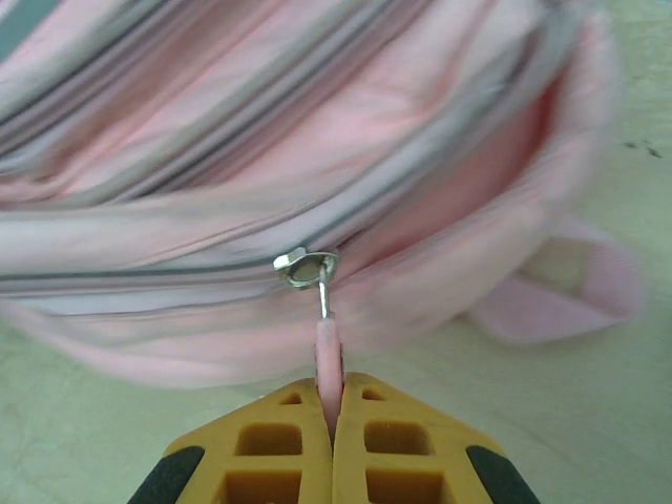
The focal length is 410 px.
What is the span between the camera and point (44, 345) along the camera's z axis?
25.1 cm

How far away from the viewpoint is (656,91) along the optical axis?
195mm

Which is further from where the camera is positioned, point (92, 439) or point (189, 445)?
point (92, 439)

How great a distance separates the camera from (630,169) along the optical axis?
184 millimetres

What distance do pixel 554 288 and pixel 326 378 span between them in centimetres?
13.1

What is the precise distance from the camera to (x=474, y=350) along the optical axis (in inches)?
6.82

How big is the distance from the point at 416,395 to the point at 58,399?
0.664ft

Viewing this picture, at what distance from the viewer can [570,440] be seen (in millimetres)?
150

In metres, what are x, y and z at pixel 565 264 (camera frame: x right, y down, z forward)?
(0.098, 0.006, 0.176)

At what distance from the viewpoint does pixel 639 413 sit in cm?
14.7

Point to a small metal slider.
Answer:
(306, 267)

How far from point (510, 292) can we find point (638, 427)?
6.4 centimetres

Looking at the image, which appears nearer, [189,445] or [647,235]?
[189,445]

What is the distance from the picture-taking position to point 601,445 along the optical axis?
14.6 cm

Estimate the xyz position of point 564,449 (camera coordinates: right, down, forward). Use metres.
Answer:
(0.083, 0.073, 0.149)

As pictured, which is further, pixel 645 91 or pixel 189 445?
pixel 645 91

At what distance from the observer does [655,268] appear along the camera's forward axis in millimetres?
164

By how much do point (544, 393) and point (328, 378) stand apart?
11.6 centimetres
